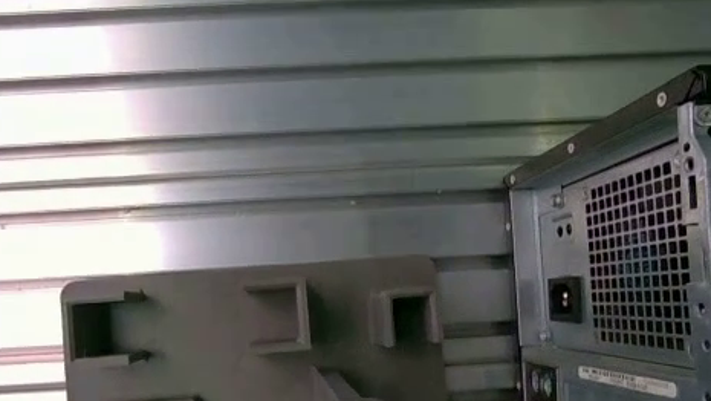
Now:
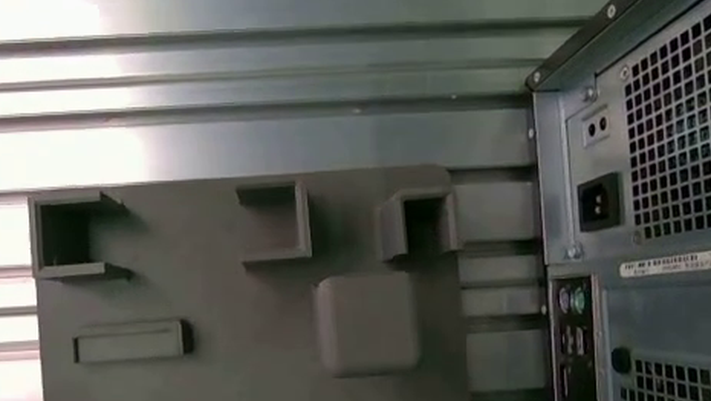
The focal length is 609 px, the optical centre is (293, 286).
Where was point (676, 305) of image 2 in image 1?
out of view
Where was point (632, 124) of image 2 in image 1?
[591, 239]
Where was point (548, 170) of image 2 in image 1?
[522, 259]
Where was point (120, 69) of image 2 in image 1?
[137, 168]
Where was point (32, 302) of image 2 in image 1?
[61, 379]
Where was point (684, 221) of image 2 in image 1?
[631, 335]
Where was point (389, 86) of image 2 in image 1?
[380, 183]
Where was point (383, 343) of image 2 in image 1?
out of view
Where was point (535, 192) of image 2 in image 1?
[511, 278]
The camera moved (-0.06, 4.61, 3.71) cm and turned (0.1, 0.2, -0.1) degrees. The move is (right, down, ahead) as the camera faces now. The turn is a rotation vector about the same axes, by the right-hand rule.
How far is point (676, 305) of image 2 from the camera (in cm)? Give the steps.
Same point in image 1: out of view, so can't triangulate
Estimated depth ≈ 21.1 cm
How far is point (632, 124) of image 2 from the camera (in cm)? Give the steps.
Same point in image 1: (591, 239)
Lens distortion: small
With the camera's turn undone = (591, 239) rotated by (-0.1, -0.2, 0.1) degrees = (588, 241)
Shift in y = 241 - 124 = 117 px
Pixels from centre = 241 - 286 = -45 px
Depth = (focal length · move down - pixels from centre · move ahead) / shift = (609 · 4.61 - (-45) · 3.71) / 117 = (2807.49 - (-166.95)) / 117 = 2974.44 / 117 = 25.4 cm
